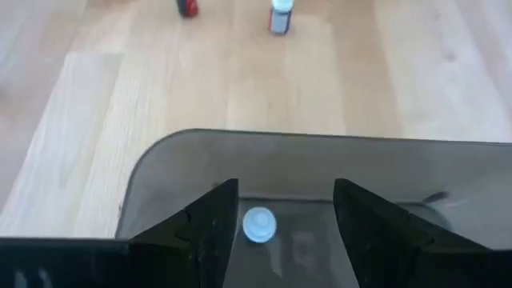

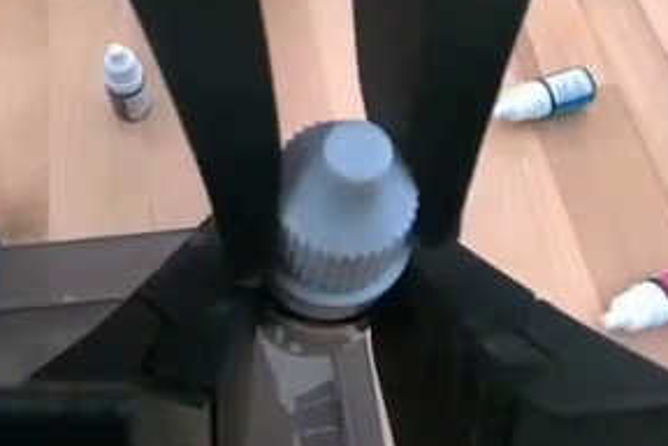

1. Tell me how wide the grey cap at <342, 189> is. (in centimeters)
1.3 centimetres
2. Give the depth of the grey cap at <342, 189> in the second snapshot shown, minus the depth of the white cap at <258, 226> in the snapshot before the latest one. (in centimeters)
-6.1 centimetres
